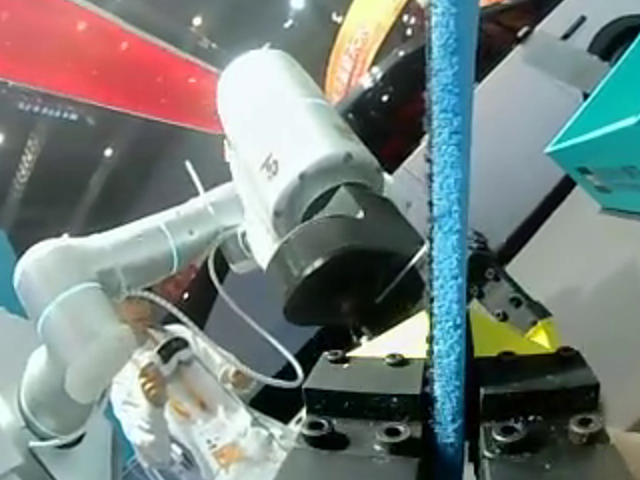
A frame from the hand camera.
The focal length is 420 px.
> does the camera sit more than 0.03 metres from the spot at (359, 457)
Yes.
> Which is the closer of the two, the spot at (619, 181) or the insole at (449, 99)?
The insole at (449, 99).
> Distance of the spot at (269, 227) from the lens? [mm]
326 millimetres.
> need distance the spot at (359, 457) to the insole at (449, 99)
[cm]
6.7 centimetres.
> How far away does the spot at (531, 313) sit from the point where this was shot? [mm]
201 millimetres.
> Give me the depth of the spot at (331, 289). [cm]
23.2 centimetres.
